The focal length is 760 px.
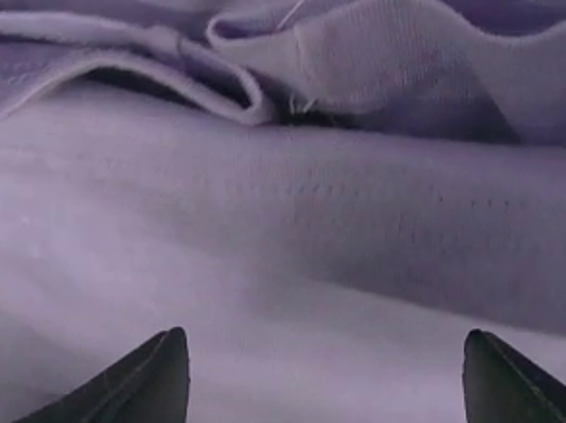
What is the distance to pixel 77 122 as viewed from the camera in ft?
0.529

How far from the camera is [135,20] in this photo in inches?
6.10

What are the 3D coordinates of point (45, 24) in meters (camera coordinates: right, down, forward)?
(-0.047, -0.037, 0.156)

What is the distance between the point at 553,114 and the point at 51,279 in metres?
0.140

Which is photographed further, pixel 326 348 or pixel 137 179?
pixel 326 348

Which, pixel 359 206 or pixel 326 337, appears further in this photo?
pixel 326 337

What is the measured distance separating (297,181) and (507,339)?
0.061 meters

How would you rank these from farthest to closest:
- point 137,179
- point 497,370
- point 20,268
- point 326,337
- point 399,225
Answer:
point 20,268 → point 326,337 → point 137,179 → point 399,225 → point 497,370

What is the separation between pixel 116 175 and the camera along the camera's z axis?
0.558 feet

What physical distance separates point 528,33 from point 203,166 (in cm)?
6.7

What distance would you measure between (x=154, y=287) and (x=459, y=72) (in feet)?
0.331

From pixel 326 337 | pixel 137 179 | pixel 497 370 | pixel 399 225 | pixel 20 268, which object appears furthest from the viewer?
pixel 20 268

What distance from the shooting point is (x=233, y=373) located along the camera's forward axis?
0.208 m

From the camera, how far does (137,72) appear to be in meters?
0.153

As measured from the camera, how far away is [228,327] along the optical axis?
0.197m

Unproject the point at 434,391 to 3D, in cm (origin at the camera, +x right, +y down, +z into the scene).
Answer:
(3.8, 4.6, 18.7)

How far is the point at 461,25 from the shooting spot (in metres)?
0.126

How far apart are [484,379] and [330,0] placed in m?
0.071

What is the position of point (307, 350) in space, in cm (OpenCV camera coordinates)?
(0.6, 3.6, 19.3)

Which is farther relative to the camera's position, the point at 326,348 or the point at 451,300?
the point at 326,348

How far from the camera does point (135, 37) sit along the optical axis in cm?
15.1

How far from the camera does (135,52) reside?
0.152m

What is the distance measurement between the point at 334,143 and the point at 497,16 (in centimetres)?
3.7
